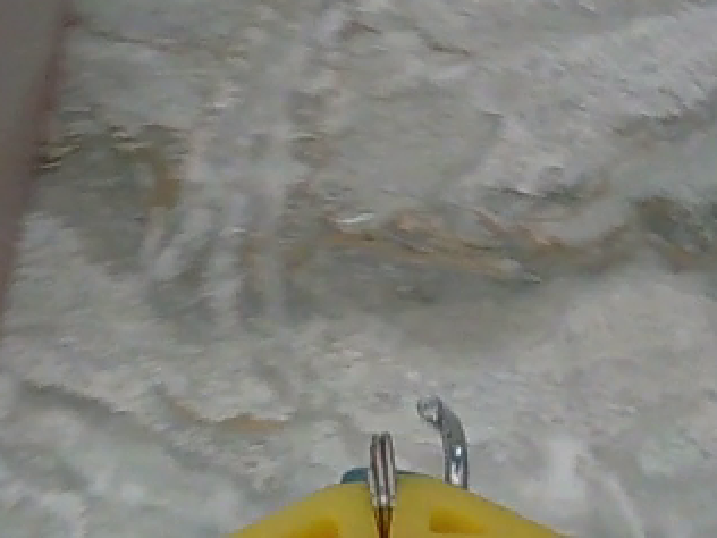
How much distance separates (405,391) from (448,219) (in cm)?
5.4

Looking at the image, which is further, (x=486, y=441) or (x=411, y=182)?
(x=411, y=182)

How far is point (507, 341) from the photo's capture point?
10.06 inches

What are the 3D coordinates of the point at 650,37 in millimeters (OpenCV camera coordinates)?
(95, -75, 280)

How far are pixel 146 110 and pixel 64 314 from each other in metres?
0.071

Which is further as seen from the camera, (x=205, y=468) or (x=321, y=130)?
(x=321, y=130)

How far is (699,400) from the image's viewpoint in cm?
24.5

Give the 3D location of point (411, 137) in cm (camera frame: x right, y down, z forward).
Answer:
(1.7, -4.2, 27.8)

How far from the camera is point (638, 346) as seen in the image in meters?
0.251

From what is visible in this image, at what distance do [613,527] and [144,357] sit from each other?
14.0 cm

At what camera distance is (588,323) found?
25.5 centimetres

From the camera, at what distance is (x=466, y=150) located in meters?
0.275

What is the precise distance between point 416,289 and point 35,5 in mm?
151

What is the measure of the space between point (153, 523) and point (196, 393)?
3.7cm

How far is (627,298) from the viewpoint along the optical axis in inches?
10.07

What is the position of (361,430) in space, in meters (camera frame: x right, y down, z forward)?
(0.001, 0.045, 0.252)

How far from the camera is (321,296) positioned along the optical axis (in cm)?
26.5

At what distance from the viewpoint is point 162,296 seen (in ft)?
0.888

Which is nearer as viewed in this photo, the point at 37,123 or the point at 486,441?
the point at 486,441

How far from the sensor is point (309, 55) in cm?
29.1
